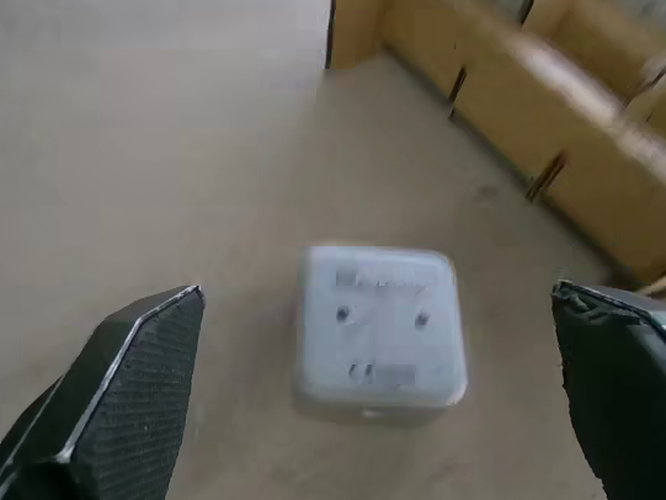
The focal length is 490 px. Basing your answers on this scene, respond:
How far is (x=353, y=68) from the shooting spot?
20.2 centimetres

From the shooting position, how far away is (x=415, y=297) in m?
0.13

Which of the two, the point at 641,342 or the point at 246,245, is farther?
the point at 246,245

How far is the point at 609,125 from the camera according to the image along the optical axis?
144 mm

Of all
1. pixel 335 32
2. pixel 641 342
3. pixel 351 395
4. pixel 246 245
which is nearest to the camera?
pixel 641 342

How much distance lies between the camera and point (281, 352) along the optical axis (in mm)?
132

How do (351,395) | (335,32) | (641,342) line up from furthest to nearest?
1. (335,32)
2. (351,395)
3. (641,342)

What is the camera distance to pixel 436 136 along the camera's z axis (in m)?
0.19

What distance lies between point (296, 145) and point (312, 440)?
0.10 metres

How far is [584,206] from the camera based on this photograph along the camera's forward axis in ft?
0.51

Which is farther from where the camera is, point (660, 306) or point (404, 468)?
point (404, 468)

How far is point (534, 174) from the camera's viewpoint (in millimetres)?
167

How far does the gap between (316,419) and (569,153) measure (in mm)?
112

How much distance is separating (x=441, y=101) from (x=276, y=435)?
5.51 inches

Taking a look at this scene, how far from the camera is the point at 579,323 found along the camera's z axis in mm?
87

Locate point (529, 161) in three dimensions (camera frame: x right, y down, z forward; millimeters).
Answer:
(67, -30, 167)

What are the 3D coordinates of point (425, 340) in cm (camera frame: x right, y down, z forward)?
(2.2, 2.2, 11.8)

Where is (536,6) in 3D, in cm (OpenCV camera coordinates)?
(6.8, -8.2, 16.6)

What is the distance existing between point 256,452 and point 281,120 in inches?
4.63

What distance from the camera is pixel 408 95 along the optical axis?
0.20 meters

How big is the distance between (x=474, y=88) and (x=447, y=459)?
0.413ft

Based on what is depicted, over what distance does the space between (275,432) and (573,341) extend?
0.07m

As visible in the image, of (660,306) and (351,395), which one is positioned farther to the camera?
(351,395)
